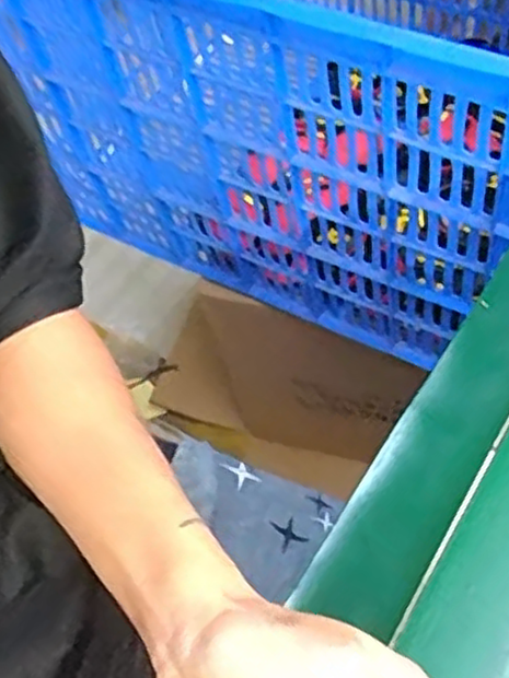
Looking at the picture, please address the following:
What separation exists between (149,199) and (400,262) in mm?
307

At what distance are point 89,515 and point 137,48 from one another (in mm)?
463

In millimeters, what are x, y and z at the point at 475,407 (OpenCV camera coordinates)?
(122, 38, 397)

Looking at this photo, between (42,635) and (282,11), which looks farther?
(282,11)

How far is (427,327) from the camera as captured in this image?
743 mm

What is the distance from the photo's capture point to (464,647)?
12.79 inches

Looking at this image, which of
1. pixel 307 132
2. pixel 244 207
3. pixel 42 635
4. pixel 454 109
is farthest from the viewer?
pixel 244 207

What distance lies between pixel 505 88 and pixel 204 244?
45.9cm

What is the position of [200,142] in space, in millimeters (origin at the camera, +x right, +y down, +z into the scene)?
(-47, -185, 710)

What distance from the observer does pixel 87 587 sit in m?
0.371

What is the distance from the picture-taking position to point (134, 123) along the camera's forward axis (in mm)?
757

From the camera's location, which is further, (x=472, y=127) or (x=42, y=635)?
(x=472, y=127)

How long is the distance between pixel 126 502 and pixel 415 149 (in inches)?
14.48

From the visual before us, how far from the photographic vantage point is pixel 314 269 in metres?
0.779

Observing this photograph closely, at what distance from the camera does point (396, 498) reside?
14.40 inches

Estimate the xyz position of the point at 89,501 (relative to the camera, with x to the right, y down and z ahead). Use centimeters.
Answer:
(-6.8, 6.9, 33.1)

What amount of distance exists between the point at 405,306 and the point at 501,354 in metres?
0.343

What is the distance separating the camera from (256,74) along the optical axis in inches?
23.43

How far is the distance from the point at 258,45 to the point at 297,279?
299mm

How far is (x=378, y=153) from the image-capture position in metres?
0.589

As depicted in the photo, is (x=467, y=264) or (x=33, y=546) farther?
(x=467, y=264)

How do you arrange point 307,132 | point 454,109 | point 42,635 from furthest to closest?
point 307,132 → point 454,109 → point 42,635

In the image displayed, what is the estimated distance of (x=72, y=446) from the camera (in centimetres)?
34.5
